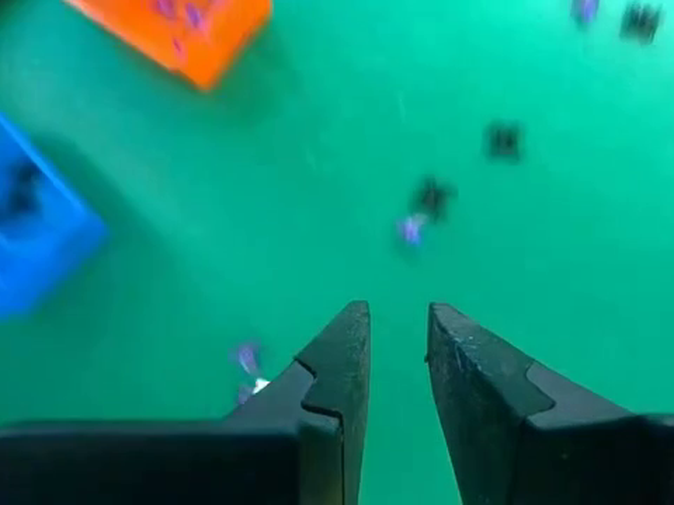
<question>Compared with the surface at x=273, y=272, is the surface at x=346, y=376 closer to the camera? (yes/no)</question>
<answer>yes</answer>
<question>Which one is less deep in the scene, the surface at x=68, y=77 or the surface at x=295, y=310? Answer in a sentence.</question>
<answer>The nearer one is the surface at x=295, y=310.</answer>
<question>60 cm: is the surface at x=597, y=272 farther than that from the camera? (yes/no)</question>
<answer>no</answer>
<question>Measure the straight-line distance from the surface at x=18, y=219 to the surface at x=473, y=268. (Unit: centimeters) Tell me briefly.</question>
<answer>roughly 35.1 cm</answer>
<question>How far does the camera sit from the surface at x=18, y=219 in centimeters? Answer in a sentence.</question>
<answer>I'd say 37.1 cm.</answer>
